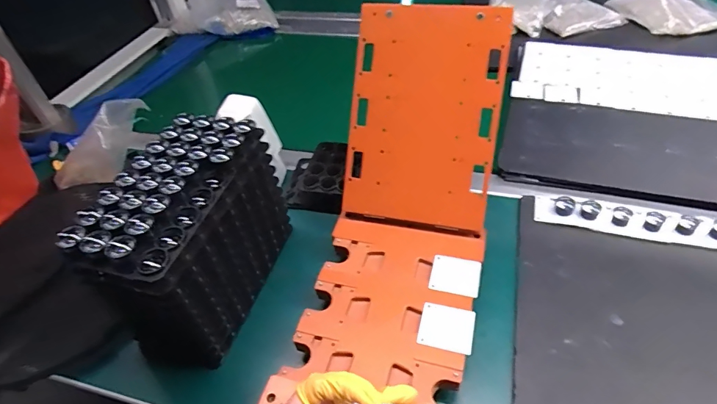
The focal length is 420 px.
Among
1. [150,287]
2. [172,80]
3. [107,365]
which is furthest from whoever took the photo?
[172,80]

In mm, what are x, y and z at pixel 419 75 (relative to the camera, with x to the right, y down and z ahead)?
(66, -137, 459)

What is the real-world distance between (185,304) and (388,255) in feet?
0.692

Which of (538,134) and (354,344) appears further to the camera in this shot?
(538,134)

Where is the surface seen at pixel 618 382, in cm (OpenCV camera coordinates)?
(23.5, 16.3, 38.3)

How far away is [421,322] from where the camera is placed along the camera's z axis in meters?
0.408

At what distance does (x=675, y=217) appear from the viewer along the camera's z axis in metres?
0.487

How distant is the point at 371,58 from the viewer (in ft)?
1.556

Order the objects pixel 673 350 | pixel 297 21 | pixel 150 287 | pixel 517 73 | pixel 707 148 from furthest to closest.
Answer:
pixel 297 21, pixel 517 73, pixel 707 148, pixel 673 350, pixel 150 287

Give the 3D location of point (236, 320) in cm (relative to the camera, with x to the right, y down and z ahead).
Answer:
(-12.9, 12.6, 45.1)

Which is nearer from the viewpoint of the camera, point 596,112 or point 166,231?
point 166,231

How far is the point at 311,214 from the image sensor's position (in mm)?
563

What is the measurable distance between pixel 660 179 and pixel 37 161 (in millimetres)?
923

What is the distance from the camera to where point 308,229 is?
1.794ft

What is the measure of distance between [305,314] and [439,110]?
0.838ft

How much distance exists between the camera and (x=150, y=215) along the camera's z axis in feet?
1.141

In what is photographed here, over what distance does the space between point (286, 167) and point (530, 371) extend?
0.409 meters

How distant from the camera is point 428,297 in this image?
426mm

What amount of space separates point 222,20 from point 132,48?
0.207 meters

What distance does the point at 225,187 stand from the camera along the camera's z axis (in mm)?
387

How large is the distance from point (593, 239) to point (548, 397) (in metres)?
0.194

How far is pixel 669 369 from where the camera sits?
386 millimetres

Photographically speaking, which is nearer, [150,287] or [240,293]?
[150,287]
